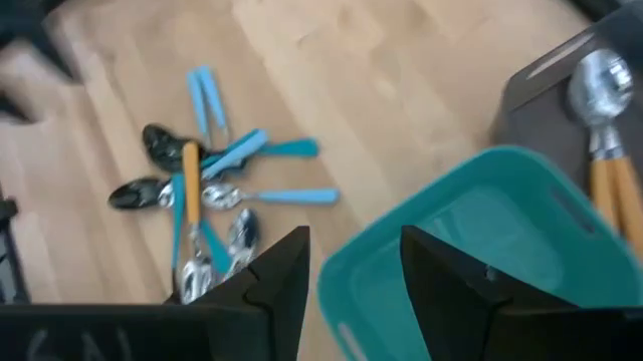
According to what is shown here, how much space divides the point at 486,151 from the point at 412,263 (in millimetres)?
186

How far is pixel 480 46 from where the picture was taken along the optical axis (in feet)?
1.122

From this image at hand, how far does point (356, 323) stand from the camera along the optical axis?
28.9 cm

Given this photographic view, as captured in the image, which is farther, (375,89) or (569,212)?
(375,89)

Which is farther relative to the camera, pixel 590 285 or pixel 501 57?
pixel 501 57

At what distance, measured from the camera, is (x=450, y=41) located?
35.1 cm

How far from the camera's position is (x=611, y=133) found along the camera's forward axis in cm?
28.7

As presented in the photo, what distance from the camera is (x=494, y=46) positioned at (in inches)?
13.34

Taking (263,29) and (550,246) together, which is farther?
(263,29)

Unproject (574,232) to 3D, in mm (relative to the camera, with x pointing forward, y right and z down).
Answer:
(253, 197, 38)

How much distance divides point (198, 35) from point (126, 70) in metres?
0.118

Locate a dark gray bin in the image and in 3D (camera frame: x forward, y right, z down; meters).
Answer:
(549,105), at (0.314, 0.220, -0.076)

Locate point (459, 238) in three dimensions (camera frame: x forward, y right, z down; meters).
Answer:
(0.312, 0.131, 0.053)

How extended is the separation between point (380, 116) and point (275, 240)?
17.7 centimetres

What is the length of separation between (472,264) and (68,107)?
0.575 m

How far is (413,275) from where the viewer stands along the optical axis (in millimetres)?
94

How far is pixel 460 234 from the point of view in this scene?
31.2 cm

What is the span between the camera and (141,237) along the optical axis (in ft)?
1.307
